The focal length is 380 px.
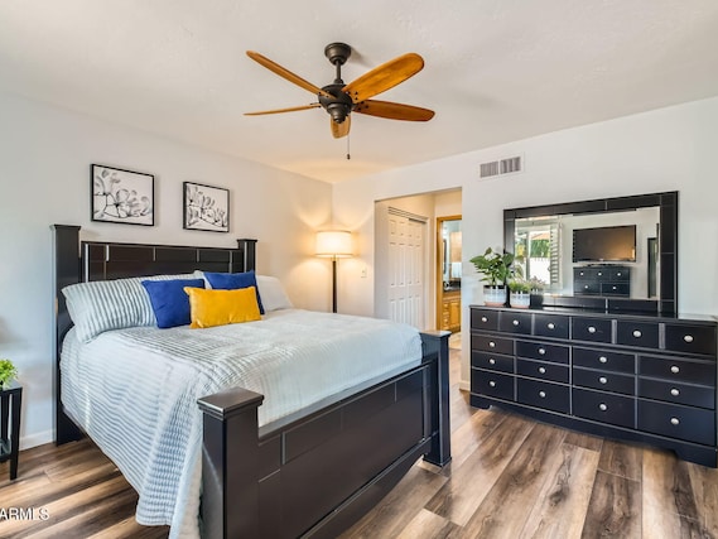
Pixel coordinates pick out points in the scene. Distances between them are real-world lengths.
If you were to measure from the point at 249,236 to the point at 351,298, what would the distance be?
60.3 inches

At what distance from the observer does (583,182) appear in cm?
313

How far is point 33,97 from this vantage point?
2.59m

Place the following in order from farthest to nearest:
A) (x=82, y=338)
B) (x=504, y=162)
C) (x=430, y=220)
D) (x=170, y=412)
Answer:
(x=430, y=220) > (x=504, y=162) > (x=82, y=338) > (x=170, y=412)

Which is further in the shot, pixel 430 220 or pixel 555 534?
pixel 430 220

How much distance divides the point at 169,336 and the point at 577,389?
283 centimetres

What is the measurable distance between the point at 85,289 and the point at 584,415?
3578 mm

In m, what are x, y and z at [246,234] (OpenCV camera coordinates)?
(-1.18, -0.37, 3.96)

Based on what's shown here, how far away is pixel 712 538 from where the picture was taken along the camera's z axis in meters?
1.70

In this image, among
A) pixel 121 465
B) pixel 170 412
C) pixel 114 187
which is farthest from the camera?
pixel 114 187

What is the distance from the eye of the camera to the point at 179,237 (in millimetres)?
3422

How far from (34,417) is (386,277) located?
142 inches

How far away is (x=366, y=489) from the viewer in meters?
1.80

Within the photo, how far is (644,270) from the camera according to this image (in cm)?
288

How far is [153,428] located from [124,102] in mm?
2262

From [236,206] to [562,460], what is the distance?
349 cm

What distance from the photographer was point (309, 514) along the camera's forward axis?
1541 millimetres

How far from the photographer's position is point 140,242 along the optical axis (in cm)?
315

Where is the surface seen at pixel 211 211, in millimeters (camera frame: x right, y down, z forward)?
(-1419, -558, 3626)

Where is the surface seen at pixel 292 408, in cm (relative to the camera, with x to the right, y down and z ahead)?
(-28, 58, 158)

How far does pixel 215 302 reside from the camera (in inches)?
104

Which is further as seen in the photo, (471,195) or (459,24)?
(471,195)

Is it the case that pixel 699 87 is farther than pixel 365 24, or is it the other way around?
pixel 699 87
